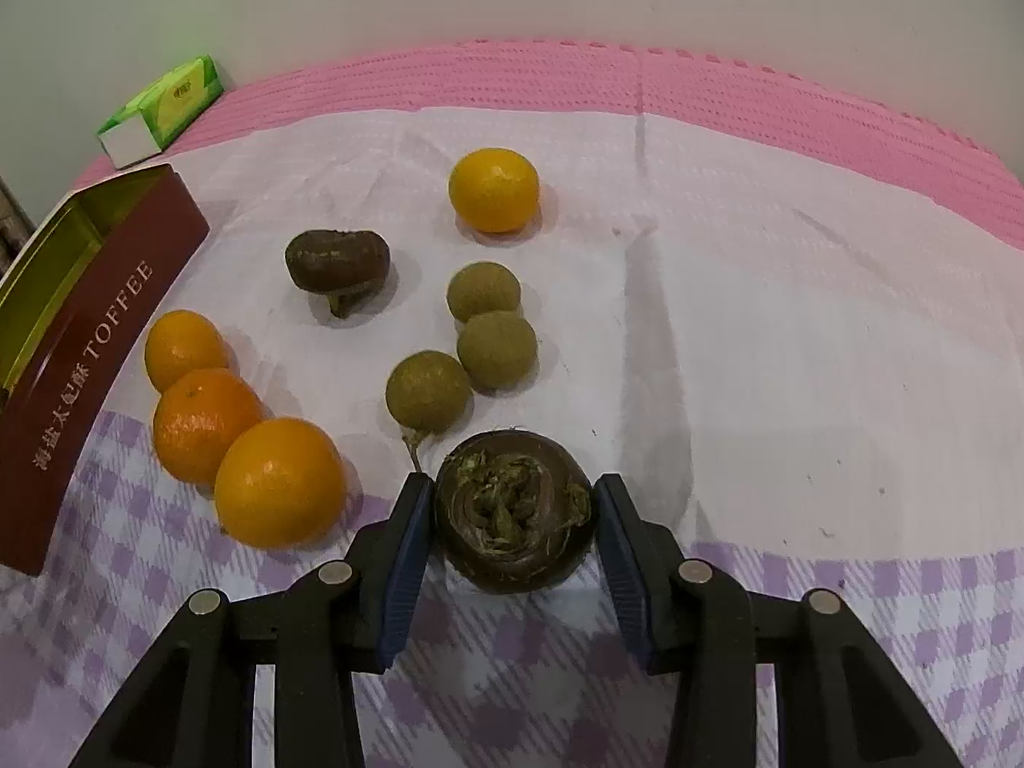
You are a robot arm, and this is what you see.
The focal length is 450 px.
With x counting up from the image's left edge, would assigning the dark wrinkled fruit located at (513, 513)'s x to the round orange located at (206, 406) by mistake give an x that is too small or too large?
too large
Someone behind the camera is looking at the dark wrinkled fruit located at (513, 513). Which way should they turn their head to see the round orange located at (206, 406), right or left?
left
